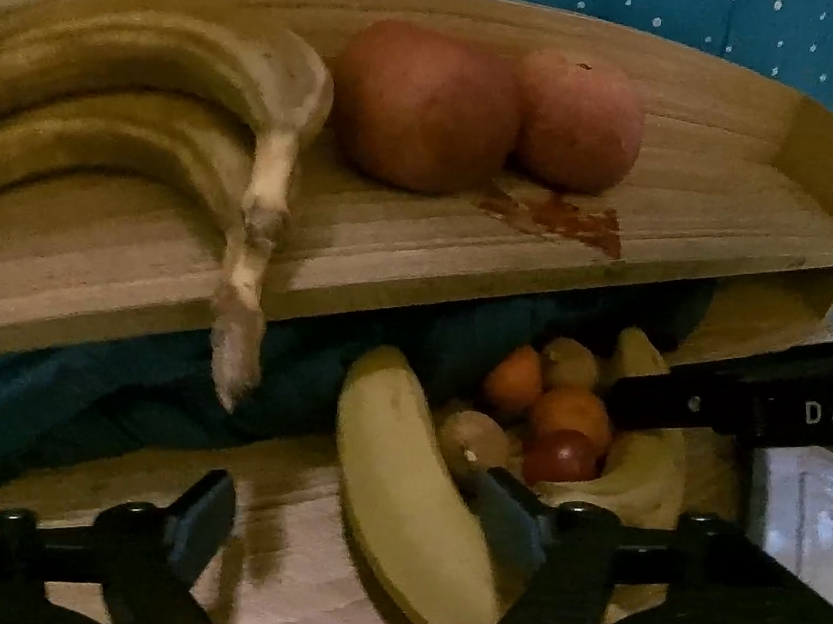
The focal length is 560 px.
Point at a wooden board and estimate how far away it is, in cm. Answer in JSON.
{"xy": [81, 258], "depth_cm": 15.3}
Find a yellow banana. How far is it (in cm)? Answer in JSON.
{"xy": [411, 523], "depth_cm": 14.8}
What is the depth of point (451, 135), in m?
0.175
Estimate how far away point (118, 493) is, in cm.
17.2
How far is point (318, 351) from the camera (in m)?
0.181
